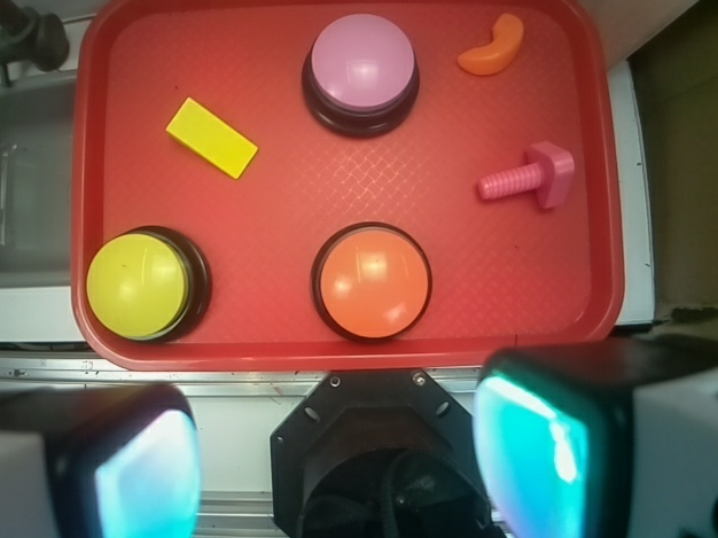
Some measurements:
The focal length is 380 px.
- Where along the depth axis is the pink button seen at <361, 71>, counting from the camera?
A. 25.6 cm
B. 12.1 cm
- A
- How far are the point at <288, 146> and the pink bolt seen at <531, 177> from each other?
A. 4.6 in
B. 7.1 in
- B
